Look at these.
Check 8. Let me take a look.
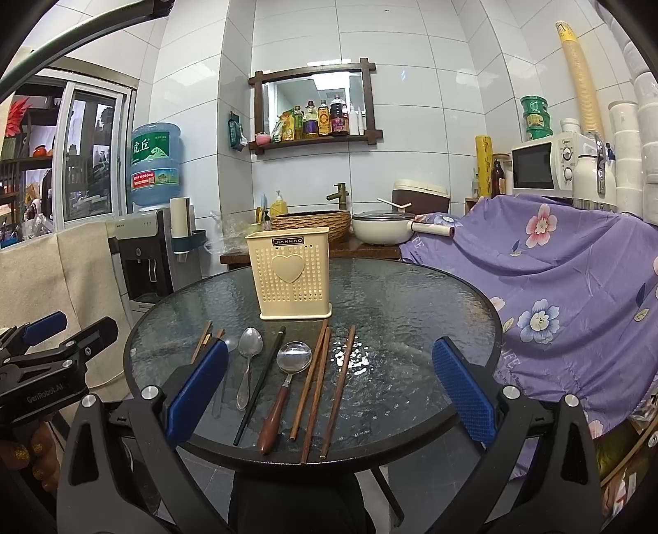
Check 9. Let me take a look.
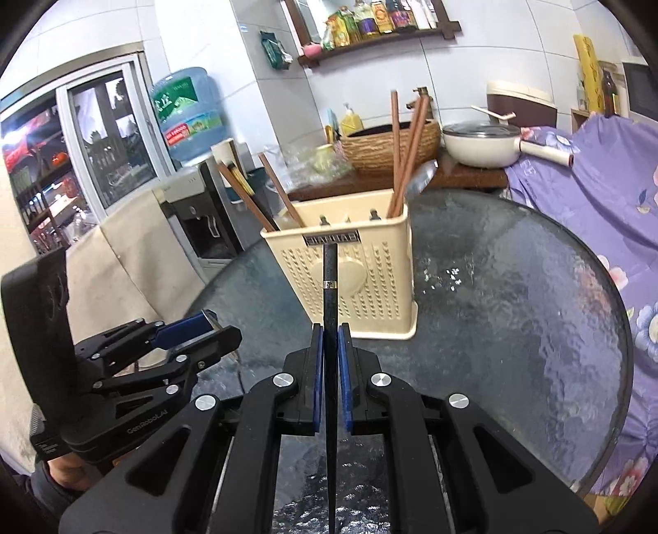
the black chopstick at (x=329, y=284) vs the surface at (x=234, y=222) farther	the surface at (x=234, y=222)
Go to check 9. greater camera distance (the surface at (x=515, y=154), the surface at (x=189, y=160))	the surface at (x=189, y=160)
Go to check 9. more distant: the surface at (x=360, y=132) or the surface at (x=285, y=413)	the surface at (x=360, y=132)
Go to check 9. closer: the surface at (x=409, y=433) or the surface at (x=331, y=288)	the surface at (x=409, y=433)
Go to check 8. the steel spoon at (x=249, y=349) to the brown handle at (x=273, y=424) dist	15 cm
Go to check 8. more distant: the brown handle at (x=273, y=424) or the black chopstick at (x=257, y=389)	the black chopstick
